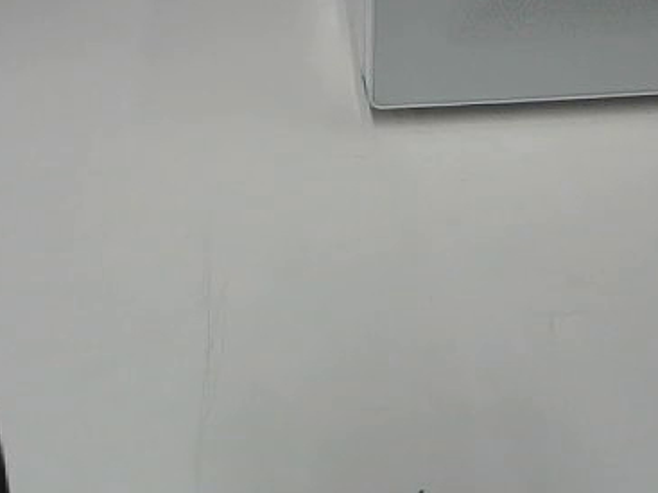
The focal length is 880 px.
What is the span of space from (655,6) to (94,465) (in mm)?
374

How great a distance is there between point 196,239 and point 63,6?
24.8 centimetres

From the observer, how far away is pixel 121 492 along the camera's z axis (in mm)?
394

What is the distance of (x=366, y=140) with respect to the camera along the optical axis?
53.3 centimetres

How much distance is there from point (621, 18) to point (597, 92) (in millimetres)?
53

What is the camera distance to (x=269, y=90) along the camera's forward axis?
0.565m

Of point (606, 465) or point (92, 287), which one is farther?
point (92, 287)

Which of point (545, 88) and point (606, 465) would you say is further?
point (545, 88)

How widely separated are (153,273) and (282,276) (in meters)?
0.068

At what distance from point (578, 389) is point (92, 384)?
231 millimetres

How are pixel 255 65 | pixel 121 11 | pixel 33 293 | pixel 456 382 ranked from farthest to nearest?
pixel 121 11
pixel 255 65
pixel 33 293
pixel 456 382

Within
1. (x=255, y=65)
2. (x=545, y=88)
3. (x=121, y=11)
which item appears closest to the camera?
(x=545, y=88)

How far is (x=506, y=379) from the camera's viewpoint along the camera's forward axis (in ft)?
1.388

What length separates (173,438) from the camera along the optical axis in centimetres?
41.0

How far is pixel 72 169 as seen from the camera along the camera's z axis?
1.720 feet

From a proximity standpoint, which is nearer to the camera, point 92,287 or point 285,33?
point 92,287

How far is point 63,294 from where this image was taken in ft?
1.526

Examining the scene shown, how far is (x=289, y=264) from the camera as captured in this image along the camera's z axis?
47.3 centimetres

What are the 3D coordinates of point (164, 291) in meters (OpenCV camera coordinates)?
(-0.086, 0.023, 0.465)

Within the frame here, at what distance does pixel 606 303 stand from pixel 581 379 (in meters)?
0.048

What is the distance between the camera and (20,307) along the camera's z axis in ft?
1.512

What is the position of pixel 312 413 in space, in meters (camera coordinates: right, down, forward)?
(-0.007, 0.078, 0.416)

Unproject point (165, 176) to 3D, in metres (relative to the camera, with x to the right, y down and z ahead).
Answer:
(-0.095, -0.041, 0.519)
